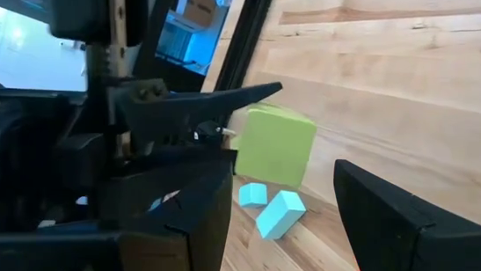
Q: Tell me how wide the light blue cube at pixel <284, 210> is. Use a full sentence.
A: The light blue cube at pixel <284, 210> is roughly 39 mm across.
Q: What would a ruler say the light blue cube at pixel <284, 210> is, lengthwise? Use a full sentence.
A: The actual length of the light blue cube at pixel <284, 210> is close to 69 mm.
Q: what depth is the light blue cube at pixel <284, 210> at
Use a full sentence.
A: From the lens, the light blue cube at pixel <284, 210> is about 354 mm away.
Q: Give me the depth of the lime green block at pixel <278, 134>. Use a full sentence.
A: Measured from the camera, the lime green block at pixel <278, 134> is 128 mm away.
